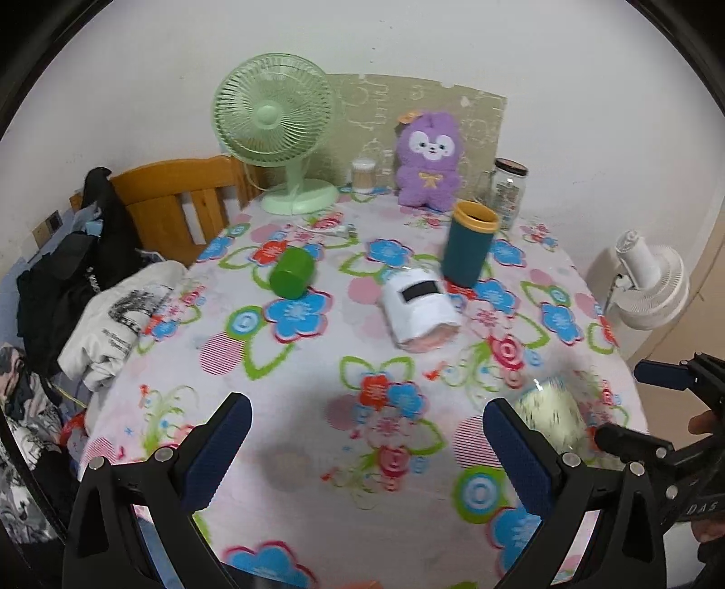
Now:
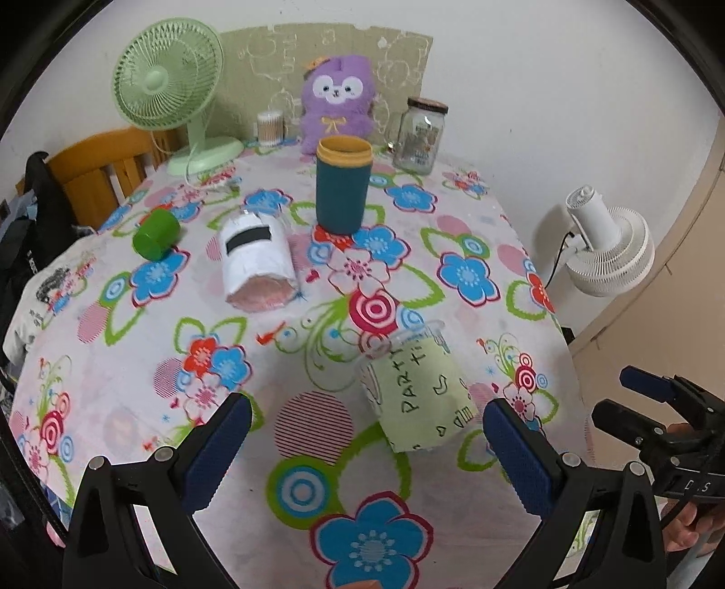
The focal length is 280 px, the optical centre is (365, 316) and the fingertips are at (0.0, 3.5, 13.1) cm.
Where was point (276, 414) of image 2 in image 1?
[453, 436]
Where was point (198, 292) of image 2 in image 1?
[354, 333]
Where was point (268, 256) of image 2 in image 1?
[445, 307]
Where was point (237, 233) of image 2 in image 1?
[412, 284]
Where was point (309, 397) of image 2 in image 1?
[475, 420]
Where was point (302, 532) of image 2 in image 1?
[480, 526]
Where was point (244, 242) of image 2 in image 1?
[423, 293]
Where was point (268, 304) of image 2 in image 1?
[429, 346]
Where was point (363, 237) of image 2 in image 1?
[482, 289]
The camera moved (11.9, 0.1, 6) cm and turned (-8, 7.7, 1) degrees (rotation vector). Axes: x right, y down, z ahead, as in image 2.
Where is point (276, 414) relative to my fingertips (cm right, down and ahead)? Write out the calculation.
Match in image 1: (453, 436)
Lens distortion: too large to triangulate
Depth ≈ 19.6 cm
Right of the camera ≈ -6.8 cm
Down from the camera ≈ 7.5 cm
Offset = (right, down, depth) - fingertips = (-6.8, 7.5, 19.6) - (0.0, 3.5, 13.1) = (-6.8, 4.0, 6.5) cm
Would closing now pinch that exact spot? no
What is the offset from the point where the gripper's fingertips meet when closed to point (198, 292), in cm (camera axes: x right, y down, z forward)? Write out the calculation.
Match in image 1: (354, 333)
Lens distortion: too large to triangulate
Depth ≈ 25.2 cm
Right of the camera ≈ -17.3 cm
Down from the camera ≈ -2.5 cm
Offset = (right, down, depth) - fingertips = (-17.3, -2.5, 25.2) - (0.0, 3.5, 13.1) = (-17.3, -6.0, 12.1) cm
Would closing now pinch that exact spot? no
